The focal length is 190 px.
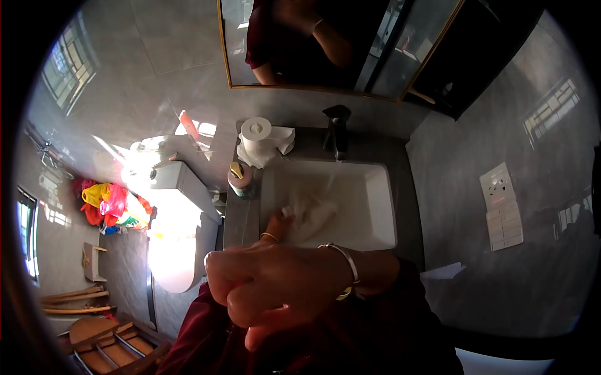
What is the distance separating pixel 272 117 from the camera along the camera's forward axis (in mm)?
533

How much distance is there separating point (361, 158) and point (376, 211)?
19.0cm

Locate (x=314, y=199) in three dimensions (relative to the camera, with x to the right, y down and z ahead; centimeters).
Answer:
(0.7, 3.2, 66.5)

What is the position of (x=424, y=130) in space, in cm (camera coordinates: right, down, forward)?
(36.7, -19.2, 53.3)

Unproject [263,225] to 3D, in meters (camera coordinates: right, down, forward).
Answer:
(-0.134, 0.099, 0.512)

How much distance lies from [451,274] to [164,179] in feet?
3.591

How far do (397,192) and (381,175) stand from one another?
12.2 cm

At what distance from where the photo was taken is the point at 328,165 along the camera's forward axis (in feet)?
2.333

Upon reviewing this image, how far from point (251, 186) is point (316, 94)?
0.976ft

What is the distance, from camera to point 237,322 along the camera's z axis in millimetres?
94

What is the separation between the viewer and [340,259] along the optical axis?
0.586ft

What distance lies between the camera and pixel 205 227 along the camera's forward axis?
100.7cm

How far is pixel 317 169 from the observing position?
703 mm

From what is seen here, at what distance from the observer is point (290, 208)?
0.582m

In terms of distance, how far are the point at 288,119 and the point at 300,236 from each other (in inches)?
13.59

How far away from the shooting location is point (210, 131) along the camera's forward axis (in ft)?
3.618

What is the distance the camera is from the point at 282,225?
1.758 ft

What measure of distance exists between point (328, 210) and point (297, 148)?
9.01 inches
